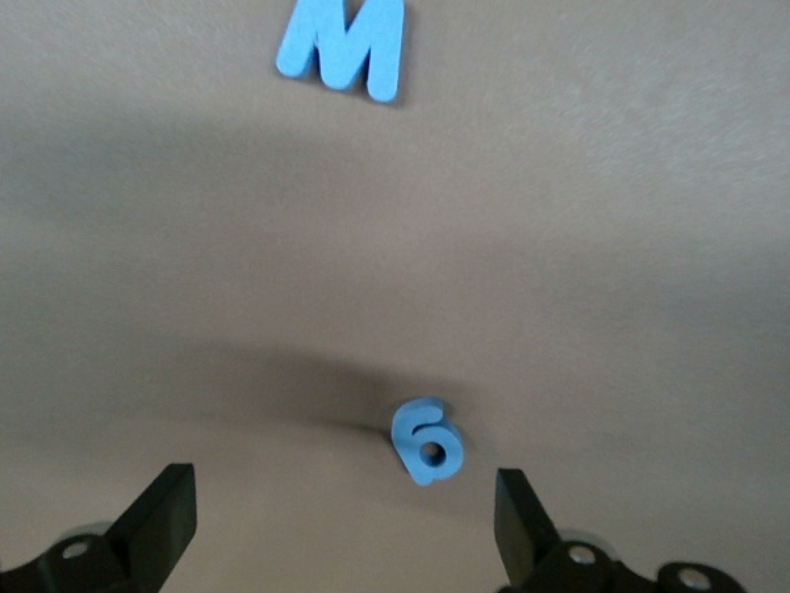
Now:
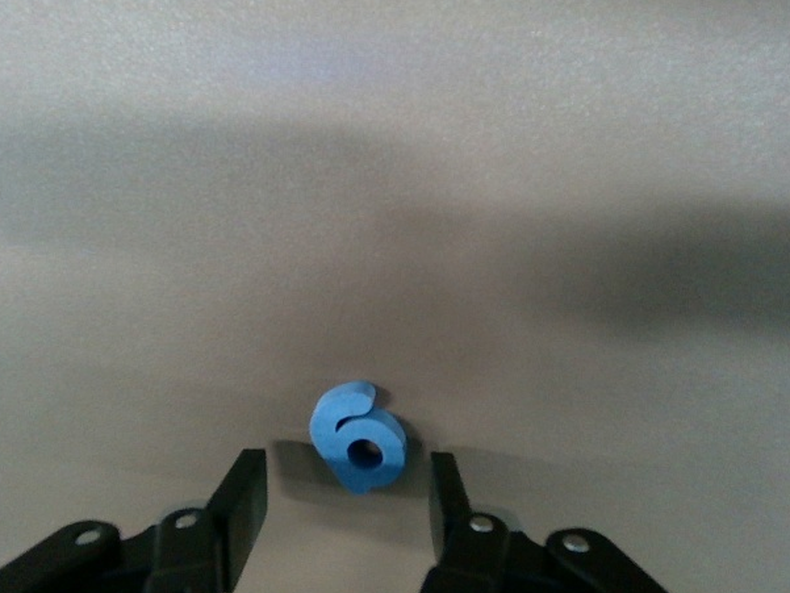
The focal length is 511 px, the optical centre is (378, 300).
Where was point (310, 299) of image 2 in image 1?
[401, 331]
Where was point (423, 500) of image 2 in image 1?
[471, 491]
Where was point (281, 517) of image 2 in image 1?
[356, 500]
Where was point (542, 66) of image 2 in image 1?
[593, 175]
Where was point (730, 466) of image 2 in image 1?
[710, 476]
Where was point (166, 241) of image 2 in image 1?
[293, 280]
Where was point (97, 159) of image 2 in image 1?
[248, 216]
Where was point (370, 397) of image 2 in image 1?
[441, 410]
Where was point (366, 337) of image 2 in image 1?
[441, 362]
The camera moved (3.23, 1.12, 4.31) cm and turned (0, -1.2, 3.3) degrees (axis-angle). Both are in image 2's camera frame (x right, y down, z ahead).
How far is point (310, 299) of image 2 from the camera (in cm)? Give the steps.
In image 1: (401, 331)
Lens distortion: small
Without the rotation = (401, 331) rotated by (0, 1.2, -3.3) degrees = (413, 329)
Shift in x = 413 − 310 = 103 px
Pixels from centre = 413 − 378 = 35 px
Depth = (focal length × move right − pixels from centre × move ahead) / shift = (511 × 3.23 − 35 × 4.31) / 103 = (1650.53 − 150.85) / 103 = 1499.68 / 103 = 14.6 cm
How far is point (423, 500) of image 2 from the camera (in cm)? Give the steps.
In image 1: (471, 491)
Lens distortion: small
Without the rotation = (471, 491) rotated by (0, 1.2, -3.3) degrees = (493, 486)
Shift in x = 493 − 423 = 70 px
Pixels from centre = 493 − 378 = 115 px
Depth = (focal length × move right − pixels from centre × move ahead) / shift = (511 × 3.23 − 115 × 4.31) / 70 = (1650.53 − 495.65) / 70 = 1154.88 / 70 = 16.5 cm
